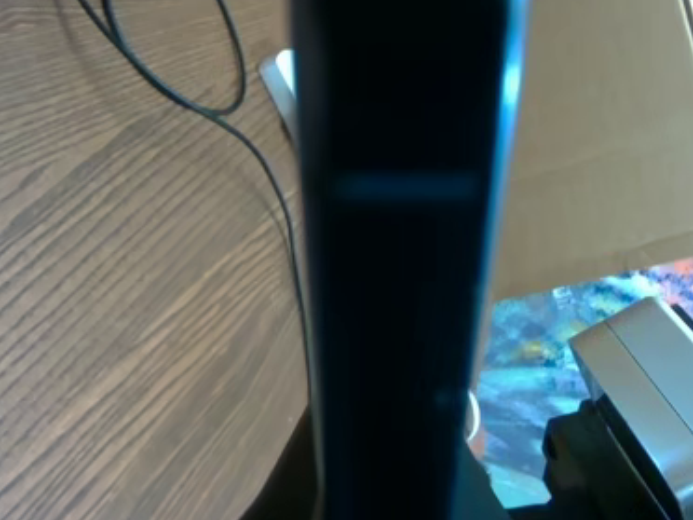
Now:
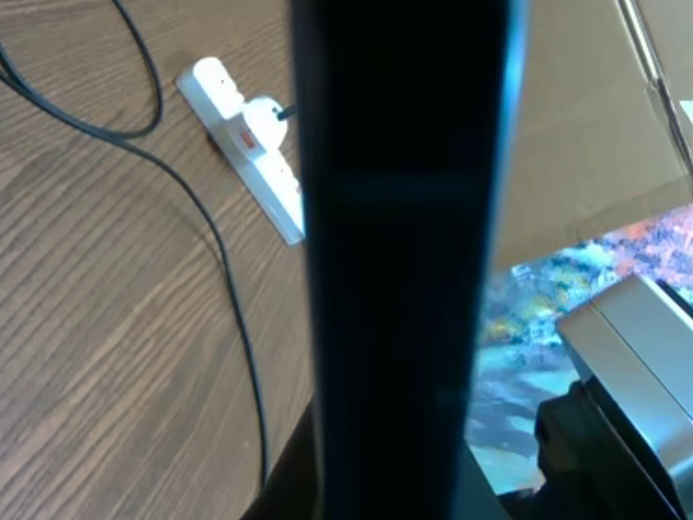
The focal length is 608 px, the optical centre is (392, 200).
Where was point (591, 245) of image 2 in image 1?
[636, 276]
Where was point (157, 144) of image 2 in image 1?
[238, 123]
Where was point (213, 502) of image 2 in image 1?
[255, 467]
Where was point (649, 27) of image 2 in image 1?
out of view
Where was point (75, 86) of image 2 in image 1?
[172, 61]
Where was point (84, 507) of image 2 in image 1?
[145, 449]
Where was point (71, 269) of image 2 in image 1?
[154, 229]
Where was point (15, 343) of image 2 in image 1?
[101, 289]
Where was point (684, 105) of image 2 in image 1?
out of view
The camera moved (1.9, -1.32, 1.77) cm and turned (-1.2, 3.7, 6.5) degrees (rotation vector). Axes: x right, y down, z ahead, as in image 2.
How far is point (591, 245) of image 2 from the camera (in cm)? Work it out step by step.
Match in image 1: (636, 276)
Lens distortion: small
With the camera's turn undone = (636, 276) rotated by (1.2, -3.7, -6.5) degrees = (597, 236)
Parallax in y = 236 - 245 = -9 px, too small to triangulate
Depth: about 105.3 cm
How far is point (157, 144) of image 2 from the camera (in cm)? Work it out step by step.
Match in image 1: (238, 123)
Lens distortion: small
With the camera's turn undone = (238, 123) rotated by (1.2, -3.7, -6.5) degrees = (186, 129)
Parallax in x = 186 - 157 = 29 px
Pixels from centre = 186 - 392 = -206 px
Depth = (focal length * move right - pixels from centre * move ahead) / parallax = (608 * 1.9 - (-206) * 1.77) / 29 = (1155.2 - (-364.62)) / 29 = 1519.82 / 29 = 52.4 cm
